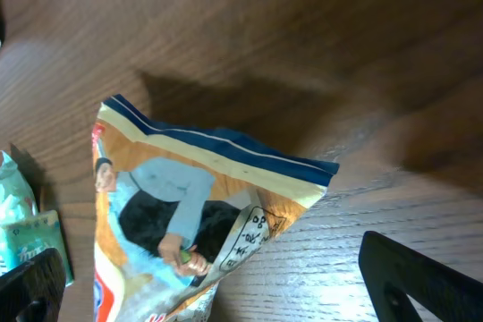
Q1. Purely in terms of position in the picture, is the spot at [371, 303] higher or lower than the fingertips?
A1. Lower.

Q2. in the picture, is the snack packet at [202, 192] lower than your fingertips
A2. No.

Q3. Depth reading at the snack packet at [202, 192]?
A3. 4.3in.

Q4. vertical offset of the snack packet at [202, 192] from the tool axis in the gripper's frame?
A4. 0.6in up.

